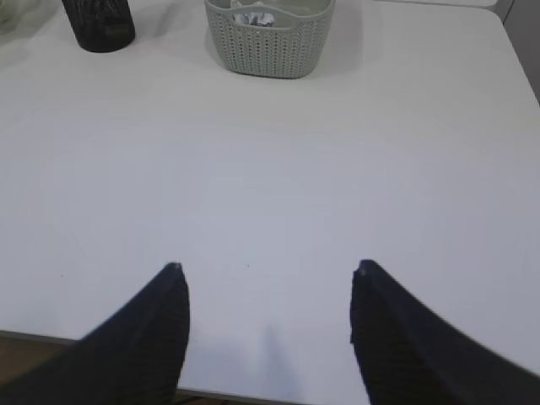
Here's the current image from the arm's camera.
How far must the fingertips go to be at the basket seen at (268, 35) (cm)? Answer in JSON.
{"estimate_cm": 40.6}
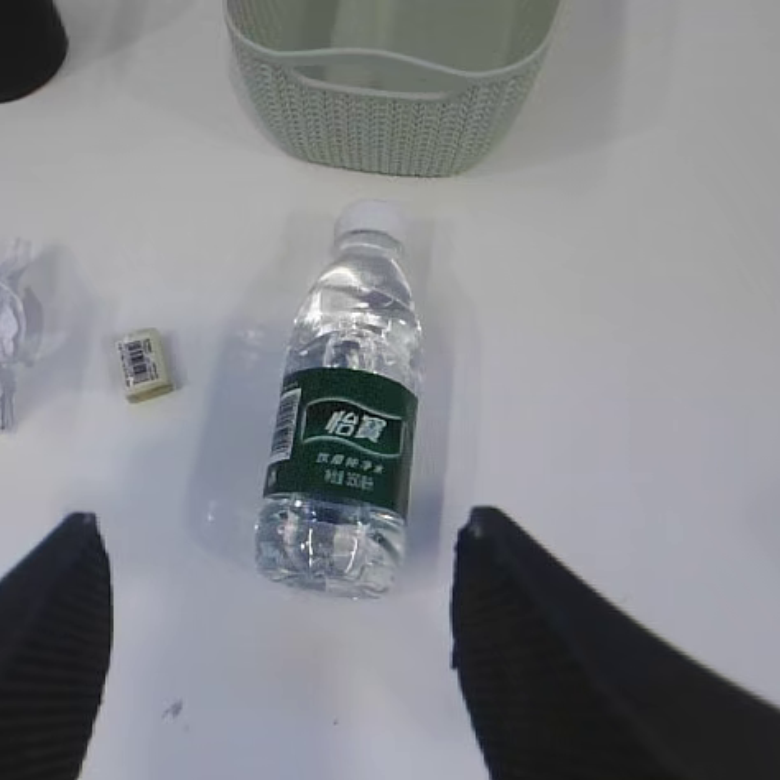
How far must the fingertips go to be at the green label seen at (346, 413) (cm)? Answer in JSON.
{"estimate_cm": 20.1}
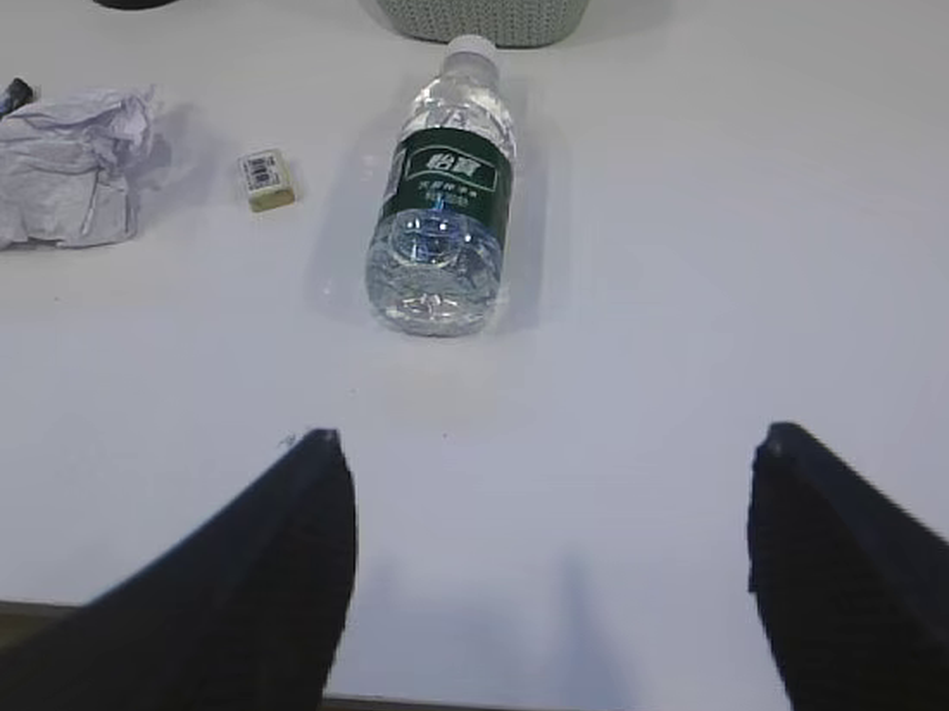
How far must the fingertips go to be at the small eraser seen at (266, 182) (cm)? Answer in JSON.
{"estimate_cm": 36.2}
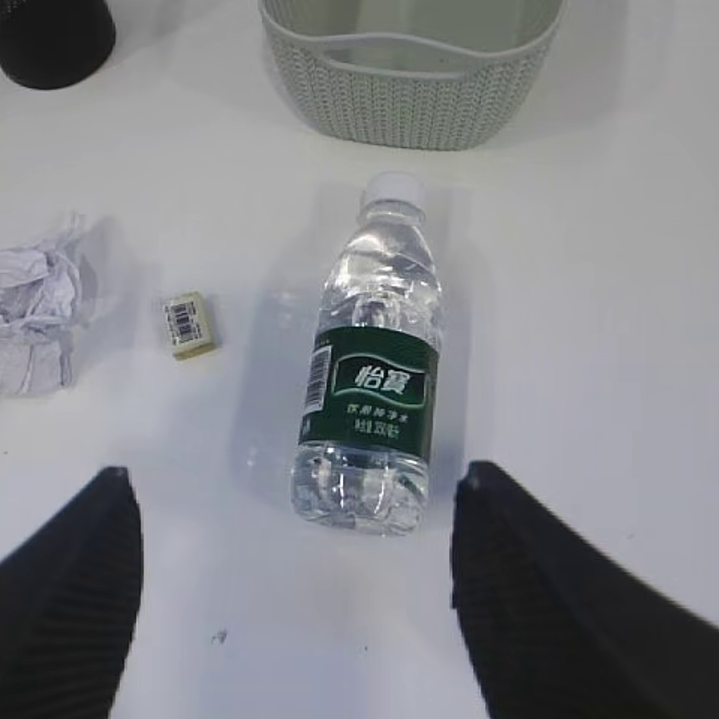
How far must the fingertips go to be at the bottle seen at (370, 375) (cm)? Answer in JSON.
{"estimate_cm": 20.0}
